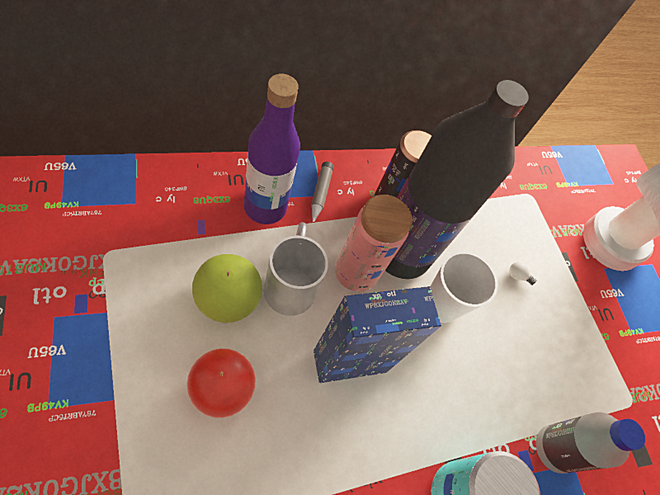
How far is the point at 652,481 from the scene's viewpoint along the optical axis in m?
0.641

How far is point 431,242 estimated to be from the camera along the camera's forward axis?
1.999 ft

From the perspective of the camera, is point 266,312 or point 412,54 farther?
point 412,54

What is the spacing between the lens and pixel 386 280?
69.9cm

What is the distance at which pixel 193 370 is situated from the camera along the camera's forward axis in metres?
0.546

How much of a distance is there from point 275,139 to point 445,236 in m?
0.224

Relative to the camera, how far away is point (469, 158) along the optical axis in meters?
0.490

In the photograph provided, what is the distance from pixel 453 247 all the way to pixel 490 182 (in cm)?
24.9

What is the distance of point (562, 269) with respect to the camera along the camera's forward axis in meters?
0.762

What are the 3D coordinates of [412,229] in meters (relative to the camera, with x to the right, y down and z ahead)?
(0.097, -0.021, 0.603)

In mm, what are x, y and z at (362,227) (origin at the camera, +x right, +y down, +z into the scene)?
(36, -22, 568)

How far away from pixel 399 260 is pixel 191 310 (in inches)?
10.59

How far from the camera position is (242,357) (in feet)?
1.835

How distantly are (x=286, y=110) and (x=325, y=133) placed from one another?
22.89 inches

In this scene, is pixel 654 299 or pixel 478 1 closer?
pixel 654 299

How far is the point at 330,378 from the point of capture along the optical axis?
0.601 m

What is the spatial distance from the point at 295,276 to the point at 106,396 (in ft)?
0.852

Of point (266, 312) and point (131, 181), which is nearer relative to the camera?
point (266, 312)

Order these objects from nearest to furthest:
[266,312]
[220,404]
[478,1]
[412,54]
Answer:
[220,404] < [266,312] < [478,1] < [412,54]

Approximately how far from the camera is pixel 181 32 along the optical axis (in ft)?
2.671

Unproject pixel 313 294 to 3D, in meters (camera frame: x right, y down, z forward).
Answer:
(-0.020, 0.055, 0.606)

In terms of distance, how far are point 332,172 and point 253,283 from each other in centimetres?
23.7

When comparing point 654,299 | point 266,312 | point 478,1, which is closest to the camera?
point 266,312
